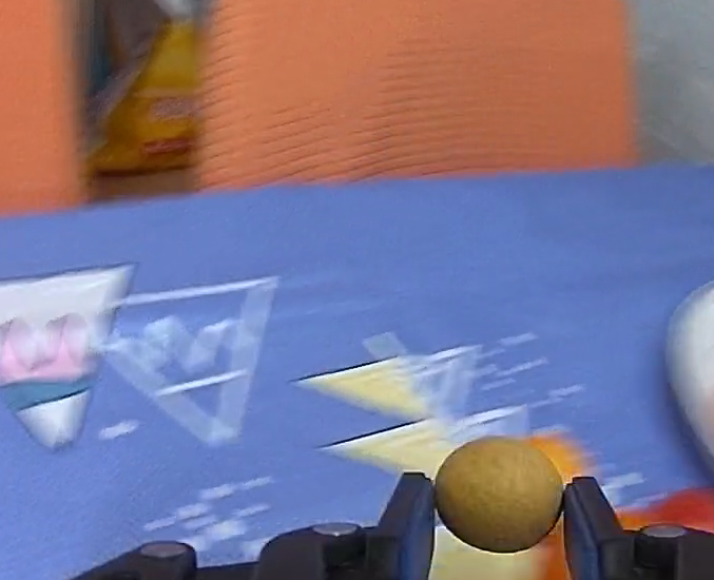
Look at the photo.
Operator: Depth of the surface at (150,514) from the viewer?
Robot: Approximately 9.3 in.
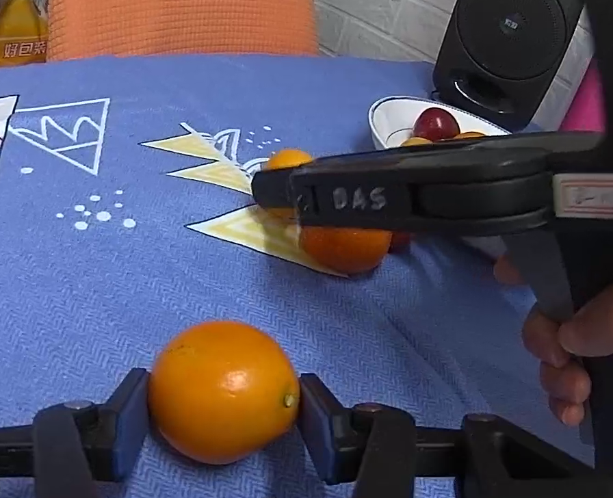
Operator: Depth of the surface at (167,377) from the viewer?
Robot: Approximately 5.2 in.
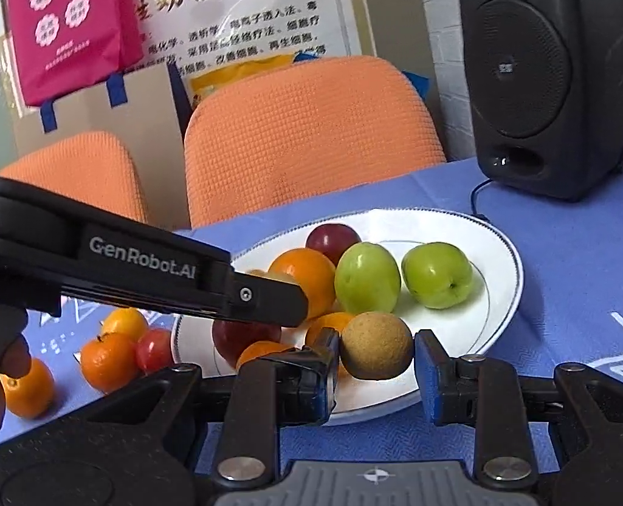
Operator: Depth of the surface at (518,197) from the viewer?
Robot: Approximately 14.7 in.
